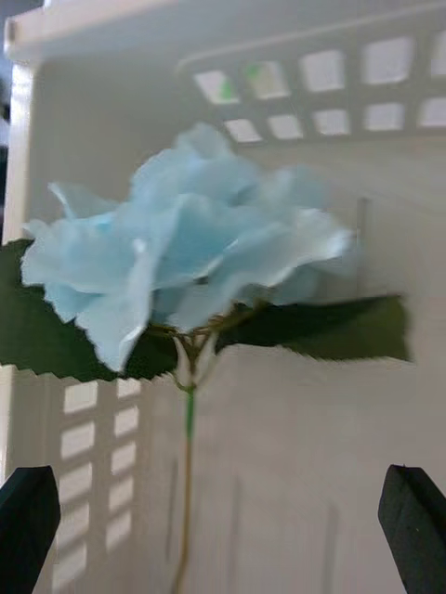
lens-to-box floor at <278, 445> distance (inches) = 8.9
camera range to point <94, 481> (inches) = 8.8
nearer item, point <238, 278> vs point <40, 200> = point <238, 278>
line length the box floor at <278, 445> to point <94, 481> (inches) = 4.6
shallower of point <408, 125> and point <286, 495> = point <408, 125>
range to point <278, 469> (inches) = 8.9
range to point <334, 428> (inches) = 8.4
